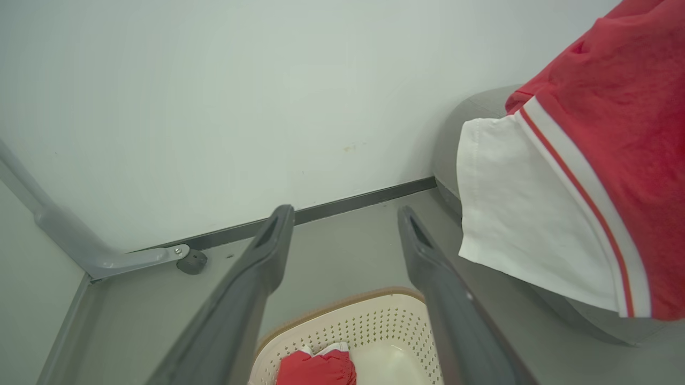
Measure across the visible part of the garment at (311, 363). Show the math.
True size ≈ 11.9 cm
Opposite edges: (280, 363), (352, 363)
Apparent size = 352 − 280 = 72 px
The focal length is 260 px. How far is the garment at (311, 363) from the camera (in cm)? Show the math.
Distance from the camera = focal length × true size ÷ apparent size = 260 × 11.9 ÷ 72 = 43.0 cm
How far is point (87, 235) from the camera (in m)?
0.546
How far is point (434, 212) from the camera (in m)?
0.775
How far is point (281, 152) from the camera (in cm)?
59.8
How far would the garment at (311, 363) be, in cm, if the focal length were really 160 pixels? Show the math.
Distance from the camera = focal length × true size ÷ apparent size = 160 × 11.9 ÷ 72 = 26.4 cm
